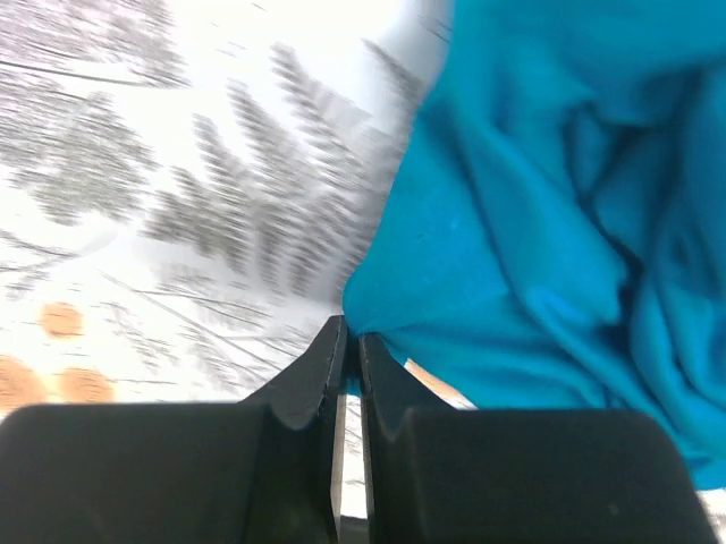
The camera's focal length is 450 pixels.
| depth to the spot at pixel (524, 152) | 0.142 metres. |
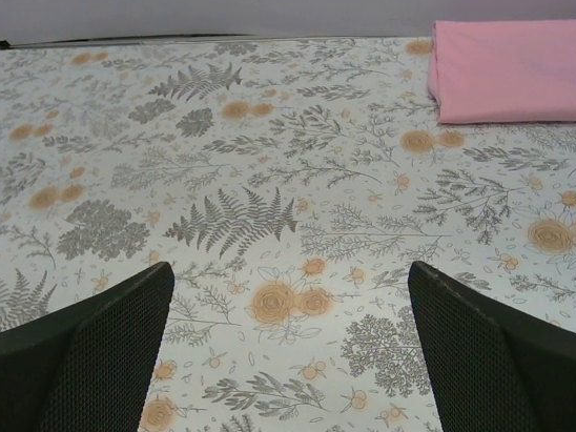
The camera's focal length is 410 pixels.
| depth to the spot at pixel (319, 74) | 0.619 metres. |
